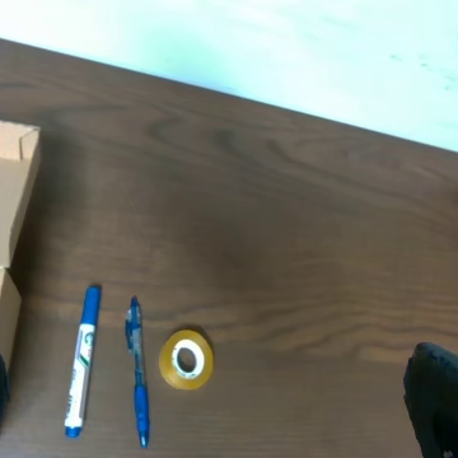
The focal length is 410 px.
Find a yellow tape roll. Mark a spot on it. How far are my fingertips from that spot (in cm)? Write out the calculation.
Where the fingertips would meet: at (201, 378), depth ~ 9.5 cm
Yellow tape roll: at (187, 339), depth ~ 43.0 cm
Ahead = object depth - fingertip depth = 43.0 - 9.5 = 33.5 cm
Right of the fingertips ~ -1.5 cm
Down from the fingertips ~ 8.2 cm
Total distance = sqrt(ahead**2 + right**2 + down**2) = sqrt(33.5**2 + (-1.5)**2 + 8.2**2) = 34.5 cm
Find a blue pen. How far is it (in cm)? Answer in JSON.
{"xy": [134, 331], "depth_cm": 43.0}
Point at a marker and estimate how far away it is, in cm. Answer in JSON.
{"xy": [83, 360], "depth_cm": 39.8}
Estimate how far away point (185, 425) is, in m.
0.409
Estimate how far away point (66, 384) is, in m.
0.397
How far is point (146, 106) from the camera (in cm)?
55.5
